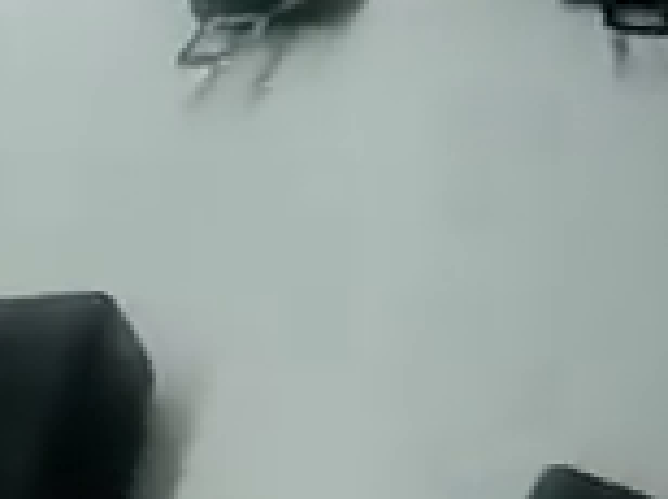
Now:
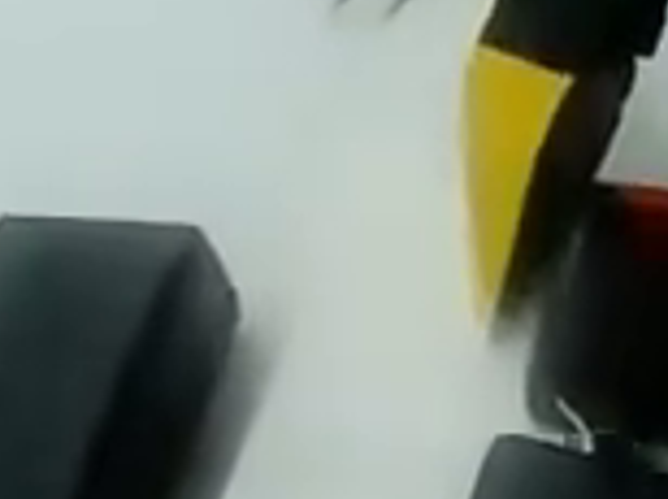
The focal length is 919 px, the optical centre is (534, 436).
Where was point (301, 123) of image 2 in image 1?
[185, 201]
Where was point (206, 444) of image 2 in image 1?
out of view
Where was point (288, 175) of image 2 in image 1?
[179, 249]
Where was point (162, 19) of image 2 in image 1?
[41, 124]
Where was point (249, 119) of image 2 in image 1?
[136, 204]
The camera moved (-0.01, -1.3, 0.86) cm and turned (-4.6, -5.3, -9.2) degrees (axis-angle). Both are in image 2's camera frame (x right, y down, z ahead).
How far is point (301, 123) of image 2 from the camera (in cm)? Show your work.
Match in image 1: (185, 201)
Lens distortion: too large to triangulate
Depth by eye: about 20.8 cm
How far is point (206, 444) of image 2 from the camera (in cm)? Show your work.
Match in image 1: out of view, so can't triangulate
Depth by eye: about 16.0 cm
